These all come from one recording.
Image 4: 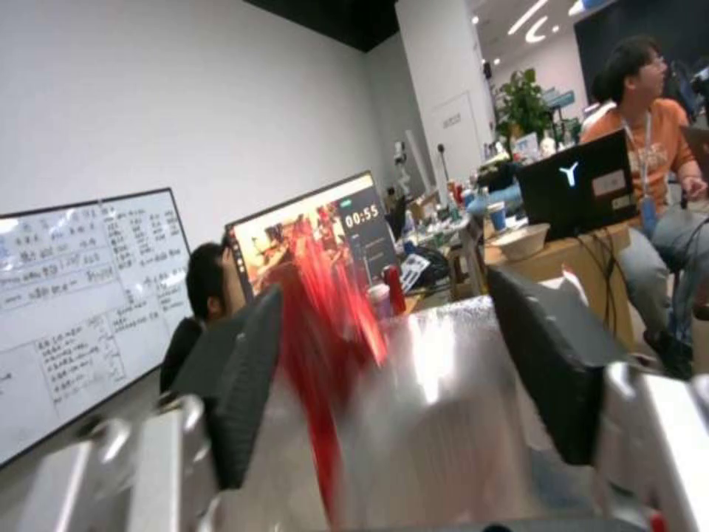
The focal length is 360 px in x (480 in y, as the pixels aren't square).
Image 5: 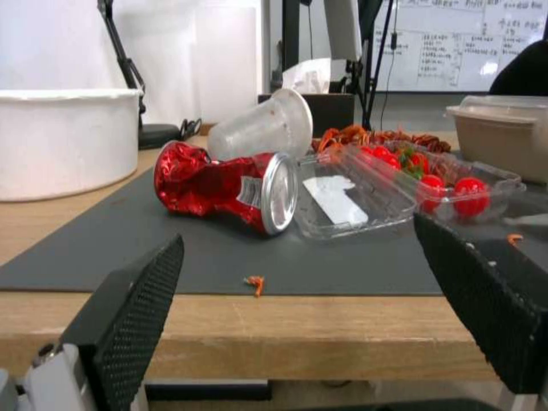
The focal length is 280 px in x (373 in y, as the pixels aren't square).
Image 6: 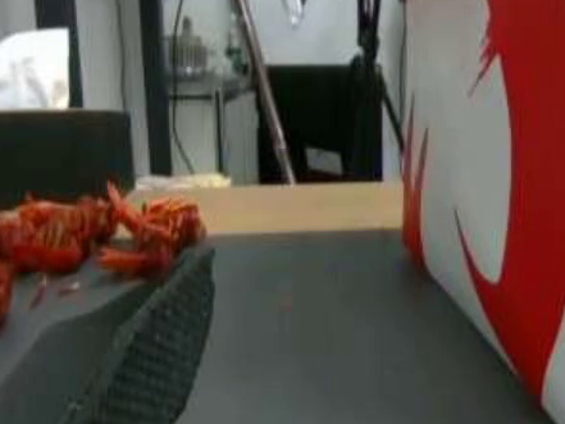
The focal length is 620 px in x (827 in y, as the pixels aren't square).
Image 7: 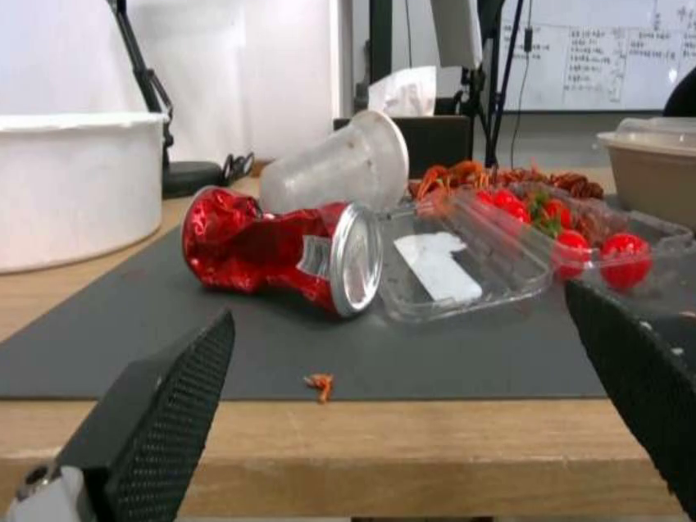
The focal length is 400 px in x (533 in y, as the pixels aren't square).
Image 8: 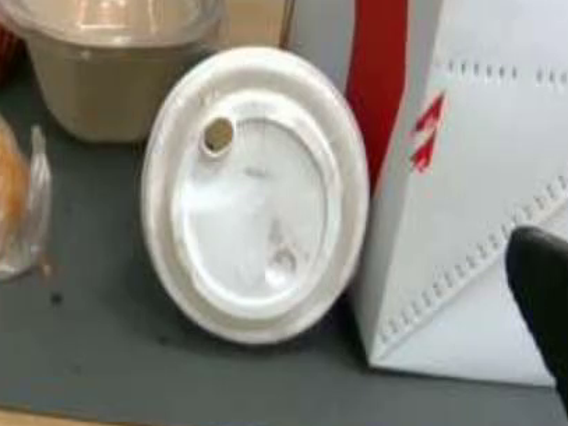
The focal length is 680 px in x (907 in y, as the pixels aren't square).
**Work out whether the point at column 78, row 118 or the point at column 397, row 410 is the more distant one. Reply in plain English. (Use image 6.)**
Of the two, the point at column 78, row 118 and the point at column 397, row 410, the farther is the point at column 78, row 118.

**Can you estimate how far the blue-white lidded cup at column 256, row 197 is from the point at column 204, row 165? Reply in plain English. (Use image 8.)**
The point at column 204, row 165 and the blue-white lidded cup at column 256, row 197 sit about 0.02 m from each other.

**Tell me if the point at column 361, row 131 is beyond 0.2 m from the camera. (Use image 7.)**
Yes.

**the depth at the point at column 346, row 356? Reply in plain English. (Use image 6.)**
The picture puts the point at column 346, row 356 at a depth of 0.32 m.

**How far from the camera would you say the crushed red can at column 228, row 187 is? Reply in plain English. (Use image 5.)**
Along the camera's viewing axis, the crushed red can at column 228, row 187 is 0.25 m out.

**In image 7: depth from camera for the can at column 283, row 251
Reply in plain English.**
Relative to the camera, the can at column 283, row 251 sits at a depth of 0.26 m.

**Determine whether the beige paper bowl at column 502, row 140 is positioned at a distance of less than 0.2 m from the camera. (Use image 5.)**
No.

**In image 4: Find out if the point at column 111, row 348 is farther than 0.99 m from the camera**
Yes.

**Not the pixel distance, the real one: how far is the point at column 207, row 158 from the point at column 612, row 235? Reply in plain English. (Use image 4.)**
As the crow flies, the point at column 207, row 158 to the point at column 612, row 235 is 2.80 m.

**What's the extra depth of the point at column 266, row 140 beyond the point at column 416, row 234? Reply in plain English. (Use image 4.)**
Along the optical axis, the point at column 266, row 140 is offset behind the point at column 416, row 234 by 1.35 m.

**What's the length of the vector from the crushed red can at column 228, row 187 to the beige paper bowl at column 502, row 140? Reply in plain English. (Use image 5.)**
The straight-line distance between the crushed red can at column 228, row 187 and the beige paper bowl at column 502, row 140 is 0.36 m.

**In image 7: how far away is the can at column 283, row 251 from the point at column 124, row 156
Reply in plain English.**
Taking depth into account, the point at column 124, row 156 and the can at column 283, row 251 are 0.20 m apart.

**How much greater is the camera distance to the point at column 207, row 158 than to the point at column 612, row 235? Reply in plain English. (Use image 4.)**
The point at column 207, row 158 sits deeper in the scene than the point at column 612, row 235, by 1.80 m.

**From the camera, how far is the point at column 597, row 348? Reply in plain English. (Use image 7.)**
The camera is separated from the point at column 597, row 348 by 0.10 m.

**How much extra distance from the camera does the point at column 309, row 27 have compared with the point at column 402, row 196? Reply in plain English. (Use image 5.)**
The point at column 309, row 27 is farther from the camera than the point at column 402, row 196 by 1.92 m.

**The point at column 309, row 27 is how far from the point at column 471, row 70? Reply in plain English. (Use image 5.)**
Measured point to point, the point at column 471, row 70 and the point at column 309, row 27 are 1.42 m apart.

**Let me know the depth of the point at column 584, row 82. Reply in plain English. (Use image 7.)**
The distance between the lens and the point at column 584, row 82 is 2.33 m.

